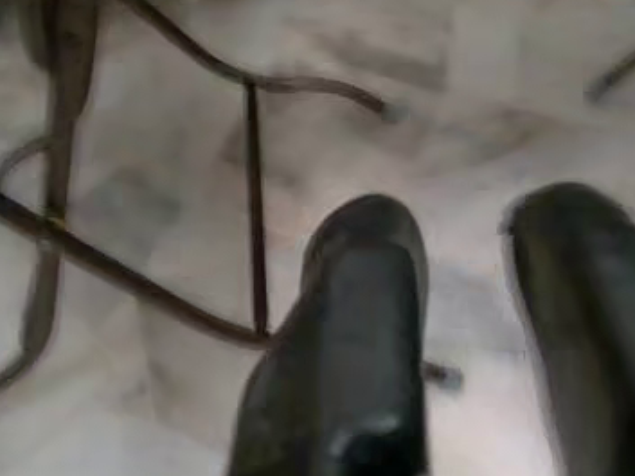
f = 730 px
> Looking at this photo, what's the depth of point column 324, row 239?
115 millimeters
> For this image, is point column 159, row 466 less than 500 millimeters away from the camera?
no
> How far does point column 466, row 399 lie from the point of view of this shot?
843 millimeters
